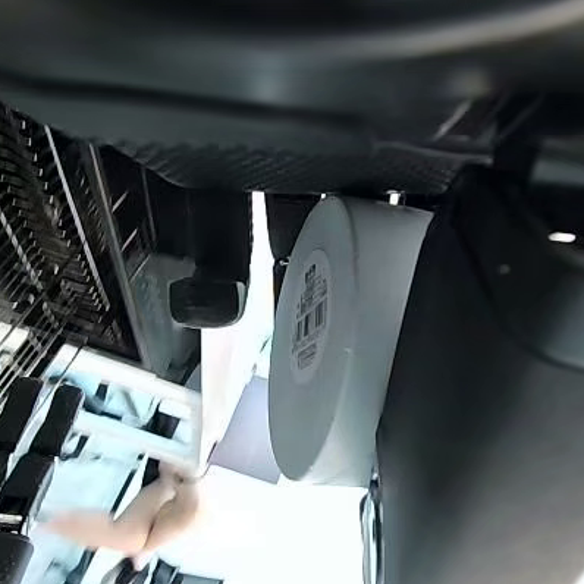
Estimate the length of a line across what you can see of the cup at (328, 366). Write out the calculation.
Physical span ≈ 5.6 cm
Endpoints: (302, 481), (368, 200)
Span in pixels = √((368 - 302)² + (481 - 200)²) = 289 px
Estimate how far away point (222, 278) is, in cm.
13.7
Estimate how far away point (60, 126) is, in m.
0.053
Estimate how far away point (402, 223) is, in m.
0.083
